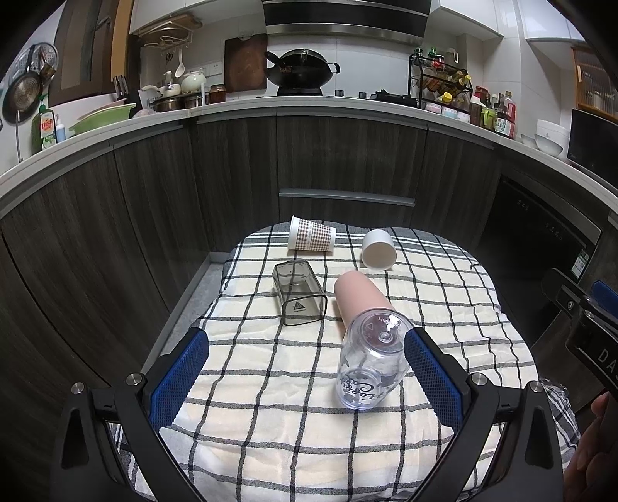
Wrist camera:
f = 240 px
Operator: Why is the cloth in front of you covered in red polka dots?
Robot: It isn't; the cloth is white with dark checked lines.
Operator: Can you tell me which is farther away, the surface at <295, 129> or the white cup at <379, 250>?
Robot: surface at <295, 129>
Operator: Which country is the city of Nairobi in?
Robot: Nairobi is in Kenya.
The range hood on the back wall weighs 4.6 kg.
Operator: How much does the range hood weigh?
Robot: 4.6 kg
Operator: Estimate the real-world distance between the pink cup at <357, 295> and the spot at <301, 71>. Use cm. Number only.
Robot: 99.8
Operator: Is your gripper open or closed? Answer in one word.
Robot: Open
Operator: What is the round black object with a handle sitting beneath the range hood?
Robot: A wok or pan
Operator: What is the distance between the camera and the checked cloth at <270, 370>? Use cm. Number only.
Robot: 28.4
